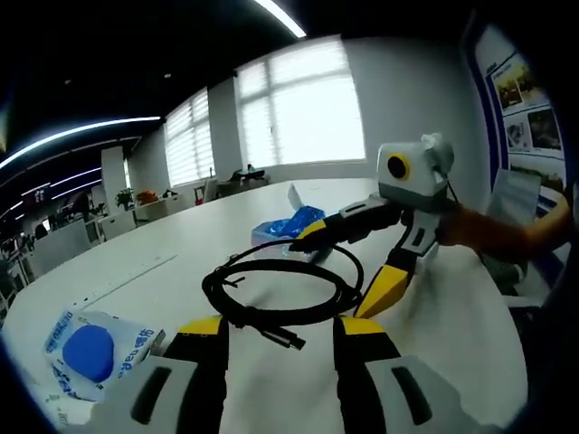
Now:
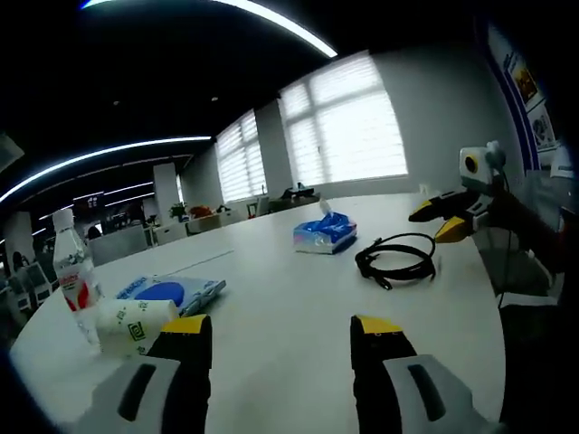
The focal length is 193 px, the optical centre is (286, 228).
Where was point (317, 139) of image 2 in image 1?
[271, 120]
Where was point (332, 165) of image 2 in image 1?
[284, 146]
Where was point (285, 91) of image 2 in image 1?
[242, 69]
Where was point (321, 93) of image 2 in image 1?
[281, 73]
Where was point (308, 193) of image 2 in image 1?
[259, 175]
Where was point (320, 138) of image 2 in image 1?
[274, 119]
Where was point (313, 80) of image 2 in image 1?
[274, 59]
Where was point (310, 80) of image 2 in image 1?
[271, 59]
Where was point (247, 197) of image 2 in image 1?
[194, 180]
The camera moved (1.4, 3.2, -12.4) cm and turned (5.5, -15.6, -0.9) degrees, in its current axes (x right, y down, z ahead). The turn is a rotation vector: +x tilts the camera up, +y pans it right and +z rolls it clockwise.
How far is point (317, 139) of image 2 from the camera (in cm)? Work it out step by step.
Same point in image 1: (271, 120)
Lens distortion: too large to triangulate
Depth by eye ≈ 264.8 cm
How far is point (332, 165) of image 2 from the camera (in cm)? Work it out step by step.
Same point in image 1: (284, 146)
Lens distortion: small
With the camera's turn undone = (284, 146) rotated by (-5.5, 15.6, 0.9) degrees = (338, 165)
Shift in x = 338 − 332 = 6 px, too small to triangulate
Depth by eye ≈ 258.6 cm
